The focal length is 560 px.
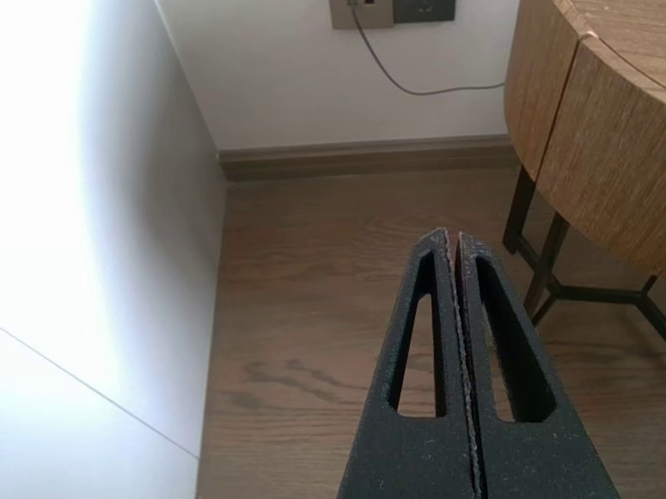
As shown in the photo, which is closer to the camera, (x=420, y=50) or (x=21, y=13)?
(x=21, y=13)

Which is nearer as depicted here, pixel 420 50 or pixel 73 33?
pixel 73 33

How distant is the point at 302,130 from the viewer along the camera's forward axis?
3.161 feet

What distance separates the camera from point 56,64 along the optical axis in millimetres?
537

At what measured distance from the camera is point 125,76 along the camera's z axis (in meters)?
0.669

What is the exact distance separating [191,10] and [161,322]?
0.410 meters

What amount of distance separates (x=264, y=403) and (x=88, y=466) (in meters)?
0.315

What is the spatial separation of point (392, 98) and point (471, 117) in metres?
0.143

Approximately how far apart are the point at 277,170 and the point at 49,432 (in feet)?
2.062

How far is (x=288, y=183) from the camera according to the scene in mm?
1032

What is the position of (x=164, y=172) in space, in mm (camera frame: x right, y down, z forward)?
(-211, -98, 756)

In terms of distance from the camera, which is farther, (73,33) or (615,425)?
(615,425)

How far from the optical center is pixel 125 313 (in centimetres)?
62.4

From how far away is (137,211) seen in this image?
674mm

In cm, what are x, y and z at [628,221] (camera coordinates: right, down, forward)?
(22.4, -2.2, 40.3)

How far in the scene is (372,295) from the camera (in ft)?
2.942

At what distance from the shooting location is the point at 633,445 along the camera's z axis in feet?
2.386
